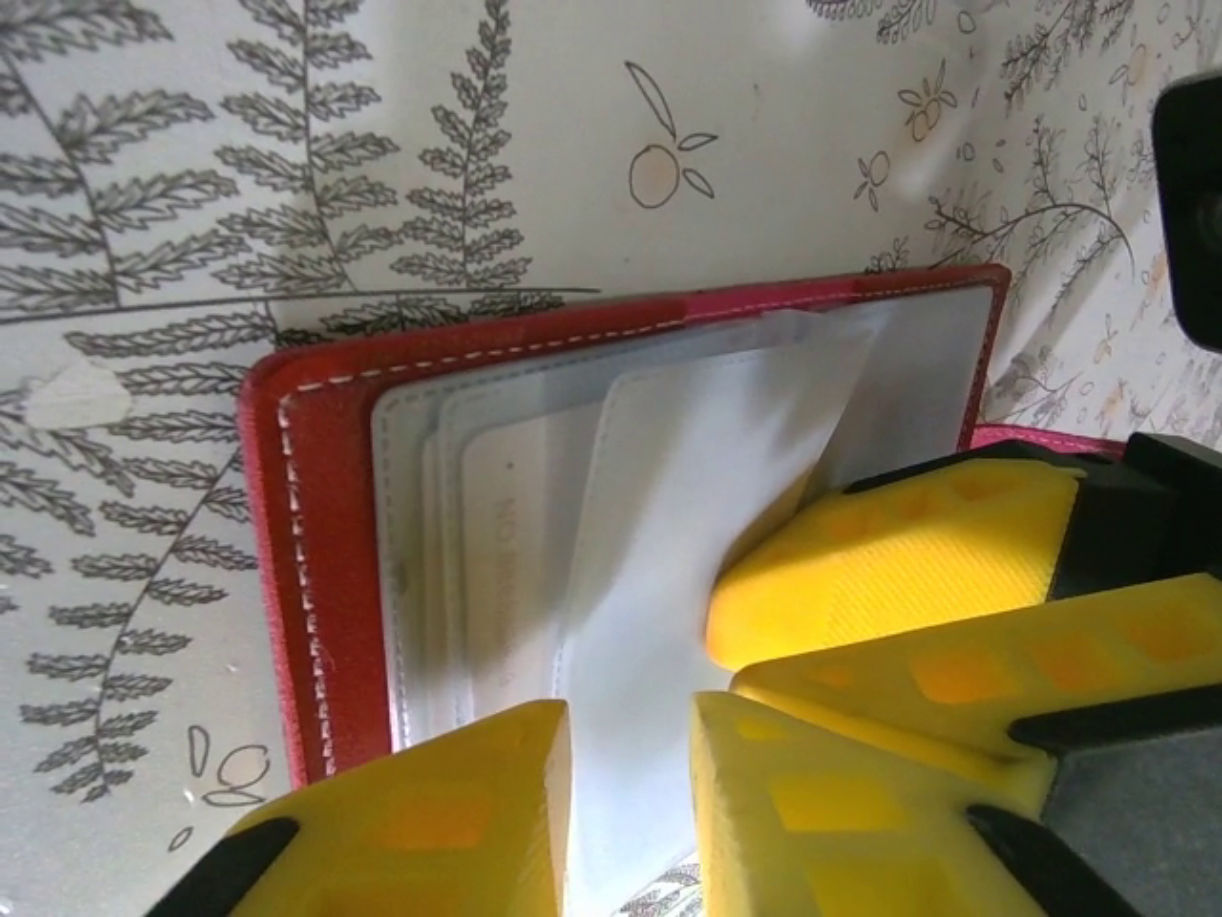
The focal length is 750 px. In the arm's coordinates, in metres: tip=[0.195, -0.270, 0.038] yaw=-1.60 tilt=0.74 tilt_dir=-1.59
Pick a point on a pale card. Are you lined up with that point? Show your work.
Pale card: at (501, 554)
Spot straight below the gripper: (546, 662)
Gap right in the picture ≈ -0.006 m
Gap up in the picture ≈ 0.021 m
Picture right, in the arm's axes = (cos(yaw), sin(yaw)) = (cos(-1.60), sin(-1.60)) = (-0.029, -1.000)
Picture up, in the arm's axes = (-sin(yaw), cos(yaw)) = (1.000, -0.029)
Move = gap right · picture right + gap up · picture up = -0.006 · (-0.029, -1.000) + 0.021 · (1.000, -0.029) = (0.021, 0.005) m
Goal = tip + move = (0.195, -0.270) + (0.021, 0.005) = (0.216, -0.265) m
Length of the move = √(0.021² + 0.005²) = 0.022 m
Lined up (within 0.02 m)? 0.022 ≥ 0.02, so no
